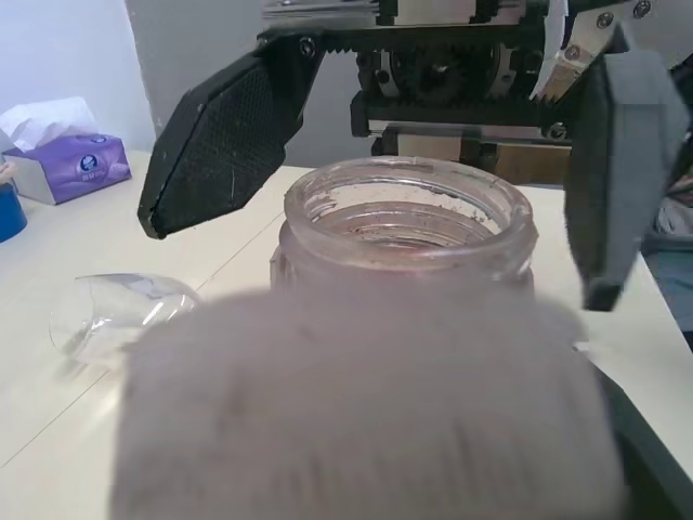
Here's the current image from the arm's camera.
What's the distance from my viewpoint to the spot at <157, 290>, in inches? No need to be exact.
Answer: Measured from the camera, the spot at <157, 290> is 11 inches away.
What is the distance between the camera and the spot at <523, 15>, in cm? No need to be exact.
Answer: The estimated depth of the spot at <523, 15> from the camera is 10 centimetres.
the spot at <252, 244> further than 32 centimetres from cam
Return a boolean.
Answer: true
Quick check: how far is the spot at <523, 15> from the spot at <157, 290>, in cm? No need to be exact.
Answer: In the real scene, the spot at <523, 15> and the spot at <157, 290> are separated by 26 centimetres, point to point.
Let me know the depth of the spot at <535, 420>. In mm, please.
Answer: Relative to the camera, the spot at <535, 420> sits at a depth of 62 millimetres.
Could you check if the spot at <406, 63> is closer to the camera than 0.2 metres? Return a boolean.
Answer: true
